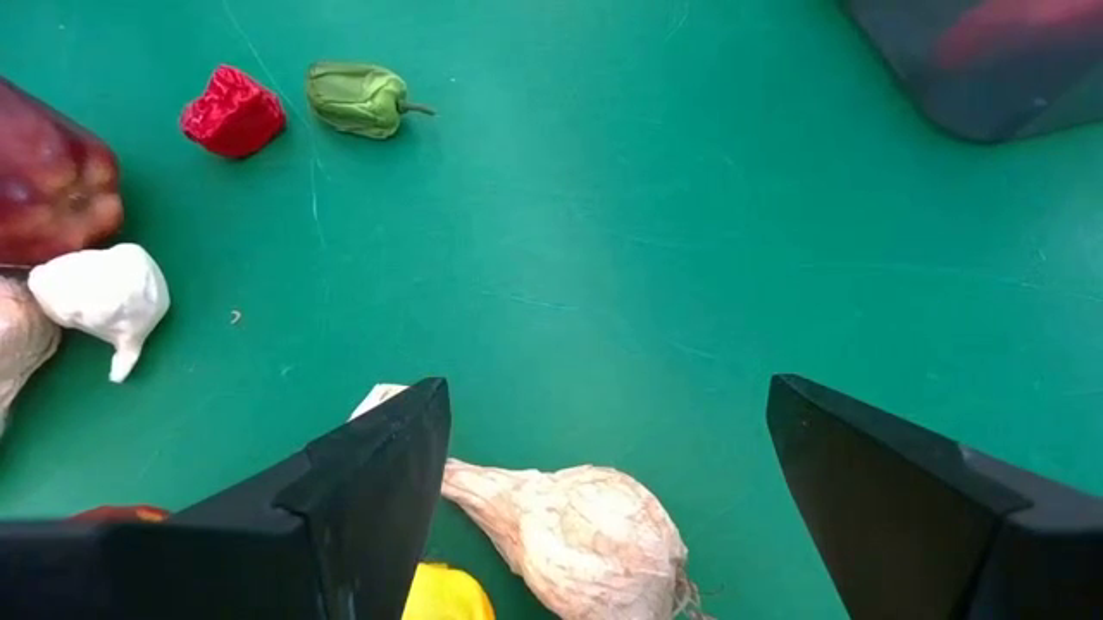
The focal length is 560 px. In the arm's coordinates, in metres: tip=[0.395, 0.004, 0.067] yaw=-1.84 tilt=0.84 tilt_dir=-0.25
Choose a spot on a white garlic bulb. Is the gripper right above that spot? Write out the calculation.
White garlic bulb: at (578, 527)
Spot straight below the gripper: (593, 460)
Gap right in the picture ≈ -0.005 m
Gap up in the picture ≈ -0.017 m
Picture right, in the arm's axes = (cos(yaw), sin(yaw)) = (cos(-1.84), sin(-1.84)) = (-0.266, -0.964)
Picture up, in the arm's axes = (-sin(yaw), cos(yaw)) = (0.964, -0.266)
Move = gap right · picture right + gap up · picture up = -0.005 · (-0.266, -0.964) + (-0.017) · (0.964, -0.266) = (-0.015, 0.009) m
Target = tip + move = (0.395, 0.004) + (-0.015, 0.009) = (0.380, 0.013) m
Length of the move = √((-0.015)² + 0.009²) = 0.017 m
Lined up (within 0.02 m)? 0.017 < 0.02, so yes
